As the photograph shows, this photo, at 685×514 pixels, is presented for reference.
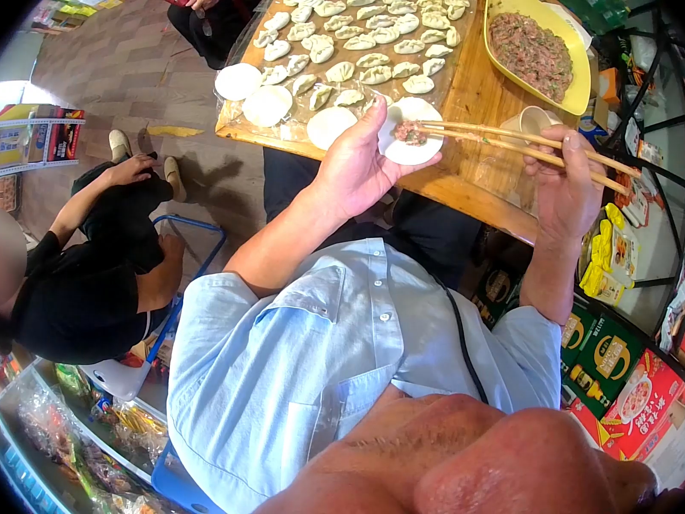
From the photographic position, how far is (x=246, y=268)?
33.6 centimetres

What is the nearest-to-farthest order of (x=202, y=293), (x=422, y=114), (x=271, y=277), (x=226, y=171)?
(x=422, y=114), (x=202, y=293), (x=271, y=277), (x=226, y=171)

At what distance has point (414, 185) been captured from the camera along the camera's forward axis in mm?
405

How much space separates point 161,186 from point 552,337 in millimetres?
1302

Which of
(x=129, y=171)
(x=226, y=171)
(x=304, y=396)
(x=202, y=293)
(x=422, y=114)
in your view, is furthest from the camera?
(x=226, y=171)

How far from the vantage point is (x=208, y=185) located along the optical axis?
3.520ft

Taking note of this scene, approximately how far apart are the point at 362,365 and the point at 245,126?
1.319 ft

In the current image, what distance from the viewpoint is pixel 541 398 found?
0.19 meters

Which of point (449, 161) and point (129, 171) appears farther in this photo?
point (129, 171)

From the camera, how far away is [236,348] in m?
0.23

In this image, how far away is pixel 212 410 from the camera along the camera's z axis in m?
0.17

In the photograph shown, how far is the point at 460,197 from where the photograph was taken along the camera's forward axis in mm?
404

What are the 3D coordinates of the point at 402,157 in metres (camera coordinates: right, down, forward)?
(0.067, -0.112, 0.277)

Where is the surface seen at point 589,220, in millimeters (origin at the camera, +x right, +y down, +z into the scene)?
(234, -37, 165)

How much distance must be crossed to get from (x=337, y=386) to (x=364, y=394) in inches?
0.93

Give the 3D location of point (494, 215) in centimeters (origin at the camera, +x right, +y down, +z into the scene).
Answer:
(27.0, -7.5, 40.8)

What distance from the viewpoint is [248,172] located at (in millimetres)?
1024

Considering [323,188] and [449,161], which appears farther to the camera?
[449,161]

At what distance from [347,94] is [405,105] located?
14.6 centimetres

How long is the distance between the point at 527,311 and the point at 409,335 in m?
0.23

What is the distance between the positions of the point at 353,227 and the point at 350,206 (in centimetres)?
24.5

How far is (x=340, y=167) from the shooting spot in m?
0.25

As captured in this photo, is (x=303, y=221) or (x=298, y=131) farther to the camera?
(x=298, y=131)
